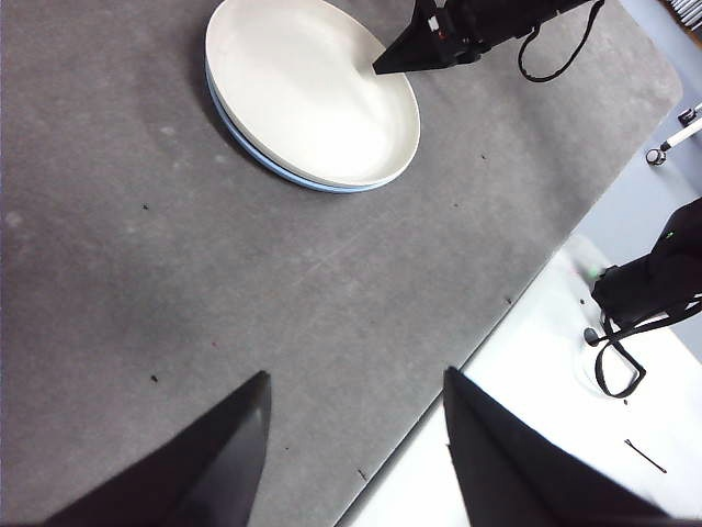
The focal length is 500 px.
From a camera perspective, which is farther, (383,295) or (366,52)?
(366,52)

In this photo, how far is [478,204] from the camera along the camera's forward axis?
512 mm

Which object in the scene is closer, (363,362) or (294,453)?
(294,453)

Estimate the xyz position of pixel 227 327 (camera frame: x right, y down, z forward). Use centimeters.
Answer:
(-9.4, 4.5, 35.4)

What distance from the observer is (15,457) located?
27.7 centimetres

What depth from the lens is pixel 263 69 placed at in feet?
1.459

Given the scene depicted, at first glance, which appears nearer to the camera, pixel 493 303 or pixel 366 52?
pixel 493 303

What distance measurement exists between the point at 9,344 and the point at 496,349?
14.40 inches

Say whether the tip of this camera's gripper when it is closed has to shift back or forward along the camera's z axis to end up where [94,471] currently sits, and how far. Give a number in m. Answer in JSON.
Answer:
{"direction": "forward", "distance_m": 0.168}

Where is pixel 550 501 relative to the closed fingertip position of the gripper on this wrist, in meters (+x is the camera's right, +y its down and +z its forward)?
(0.026, 0.003, -0.054)

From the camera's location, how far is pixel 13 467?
27.5 cm

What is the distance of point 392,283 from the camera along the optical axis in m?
0.430

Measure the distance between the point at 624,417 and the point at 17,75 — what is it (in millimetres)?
589

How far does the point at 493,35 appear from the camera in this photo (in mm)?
427

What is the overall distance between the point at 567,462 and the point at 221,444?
0.058 meters

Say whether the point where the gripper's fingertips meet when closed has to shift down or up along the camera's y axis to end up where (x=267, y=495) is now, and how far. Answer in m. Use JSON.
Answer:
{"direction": "down", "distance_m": 0.122}

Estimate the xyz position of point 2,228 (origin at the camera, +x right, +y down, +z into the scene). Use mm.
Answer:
(-225, -22, 315)

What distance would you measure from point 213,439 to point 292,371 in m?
0.280

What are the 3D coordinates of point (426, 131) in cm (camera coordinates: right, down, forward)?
(7.0, -13.9, 51.9)

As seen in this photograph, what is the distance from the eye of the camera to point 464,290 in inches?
18.20

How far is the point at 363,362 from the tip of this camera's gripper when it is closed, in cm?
27.2

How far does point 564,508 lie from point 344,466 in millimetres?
310

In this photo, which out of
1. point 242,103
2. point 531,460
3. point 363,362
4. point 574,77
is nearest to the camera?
point 531,460

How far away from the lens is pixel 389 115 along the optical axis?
491 mm

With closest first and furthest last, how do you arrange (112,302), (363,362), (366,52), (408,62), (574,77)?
(112,302), (363,362), (408,62), (366,52), (574,77)

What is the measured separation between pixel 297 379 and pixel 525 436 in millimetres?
290

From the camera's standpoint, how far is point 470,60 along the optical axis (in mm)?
467
